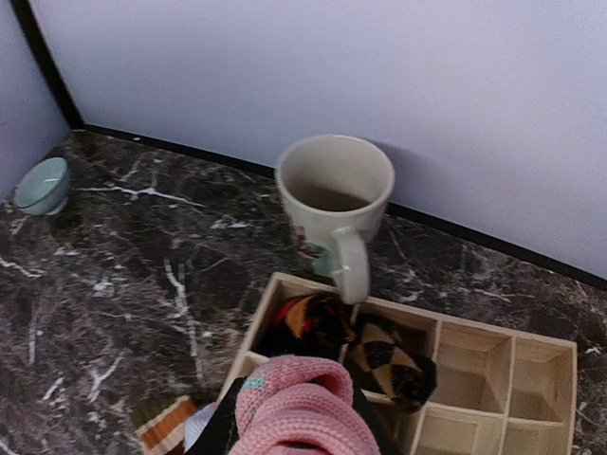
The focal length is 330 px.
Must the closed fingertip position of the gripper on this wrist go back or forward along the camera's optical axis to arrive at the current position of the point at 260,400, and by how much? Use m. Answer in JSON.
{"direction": "back", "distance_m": 0.019}

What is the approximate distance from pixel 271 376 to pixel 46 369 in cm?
37.8

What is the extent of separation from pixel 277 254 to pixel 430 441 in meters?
0.254

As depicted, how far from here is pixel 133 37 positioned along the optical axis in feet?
1.254

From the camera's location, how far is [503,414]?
196mm

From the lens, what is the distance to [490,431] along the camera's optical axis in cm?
20.3

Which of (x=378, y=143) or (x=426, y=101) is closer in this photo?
(x=426, y=101)

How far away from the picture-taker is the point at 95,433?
24.5 centimetres

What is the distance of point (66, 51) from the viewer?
46.2cm

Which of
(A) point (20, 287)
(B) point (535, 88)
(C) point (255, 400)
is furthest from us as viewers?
(A) point (20, 287)

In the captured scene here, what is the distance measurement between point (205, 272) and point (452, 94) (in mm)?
325

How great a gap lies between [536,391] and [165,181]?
542 millimetres

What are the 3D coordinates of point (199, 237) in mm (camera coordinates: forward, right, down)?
(390, -117, 11)

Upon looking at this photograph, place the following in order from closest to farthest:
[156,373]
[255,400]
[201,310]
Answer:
[255,400]
[156,373]
[201,310]

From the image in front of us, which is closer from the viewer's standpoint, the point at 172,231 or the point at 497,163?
the point at 497,163

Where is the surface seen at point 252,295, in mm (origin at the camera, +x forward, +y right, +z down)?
(339, -44, 71)

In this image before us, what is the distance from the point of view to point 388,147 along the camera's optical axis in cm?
35.9

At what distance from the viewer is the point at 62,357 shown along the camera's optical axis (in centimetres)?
29.5

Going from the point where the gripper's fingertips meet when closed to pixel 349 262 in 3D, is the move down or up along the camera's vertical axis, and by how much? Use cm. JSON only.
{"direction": "up", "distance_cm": 2.9}

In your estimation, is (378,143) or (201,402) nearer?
(201,402)

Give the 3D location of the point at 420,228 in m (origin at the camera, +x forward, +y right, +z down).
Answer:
(0.376, 0.154, 0.001)

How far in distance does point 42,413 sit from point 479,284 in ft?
1.725

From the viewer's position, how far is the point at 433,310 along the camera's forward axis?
31.3 cm

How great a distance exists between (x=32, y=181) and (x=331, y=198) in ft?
1.630

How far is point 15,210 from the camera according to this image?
45.3cm

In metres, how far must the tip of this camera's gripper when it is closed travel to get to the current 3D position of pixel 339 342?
0.151

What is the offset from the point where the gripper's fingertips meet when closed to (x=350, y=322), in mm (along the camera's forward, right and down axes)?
(148, 43, 21)
